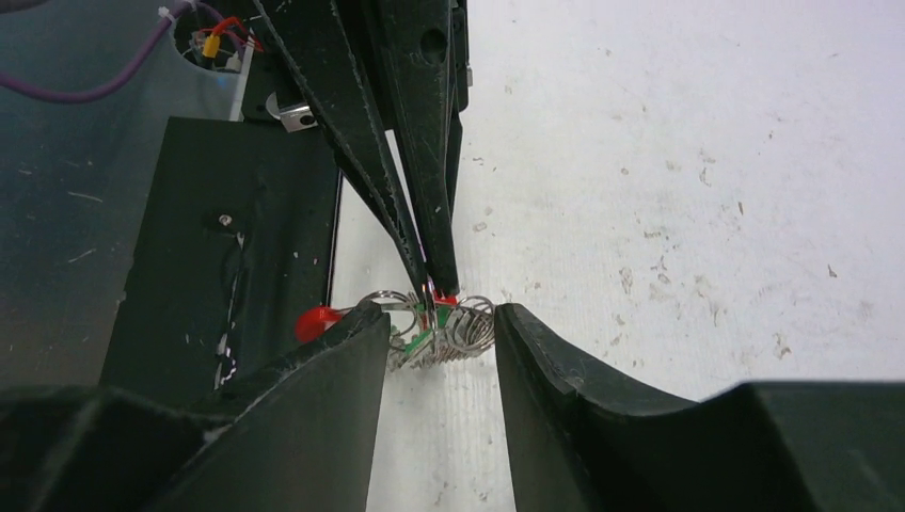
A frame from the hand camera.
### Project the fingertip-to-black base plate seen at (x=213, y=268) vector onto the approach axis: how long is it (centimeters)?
11.9cm in the pointing direction.

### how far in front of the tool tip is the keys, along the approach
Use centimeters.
That'd be 0.6cm.

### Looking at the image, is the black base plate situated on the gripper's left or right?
Left, I think.

